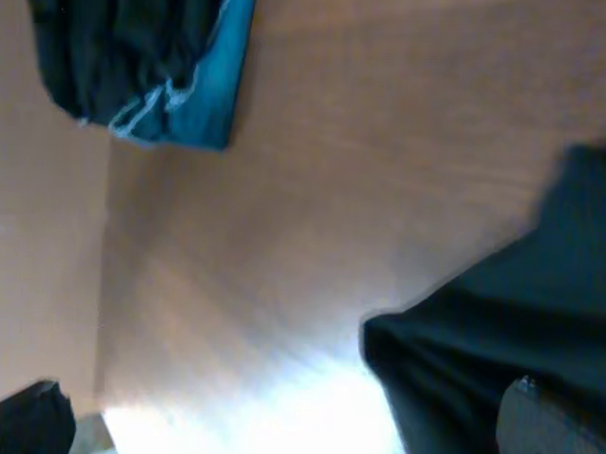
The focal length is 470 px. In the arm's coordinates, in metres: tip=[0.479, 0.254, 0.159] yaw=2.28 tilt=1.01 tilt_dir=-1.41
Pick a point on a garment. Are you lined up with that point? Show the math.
Garment: pixel (600, 308)
Spot straight below the gripper: (603, 326)
Error right in the picture ≈ -0.001 m
Error up in the picture ≈ 0.008 m
Picture right, in the arm's axes = (cos(yaw), sin(yaw)) = (cos(2.28), sin(2.28)) = (-0.651, 0.759)
Picture up, in the arm's axes = (-sin(yaw), cos(yaw)) = (-0.759, -0.651)
Move = error right * picture right + error up * picture up = -0.001 * (-0.651, 0.759) + 0.008 * (-0.759, -0.651) = (-0.005, -0.006) m
Goal = tip + move = (0.479, 0.254) + (-0.005, -0.006) = (0.474, 0.248) m
Length of the move = sqrt((-0.005)^2 + (-0.006)^2) = 0.008 m
Lined up (within 0.02 m)? 0.008 < 0.02, so yes
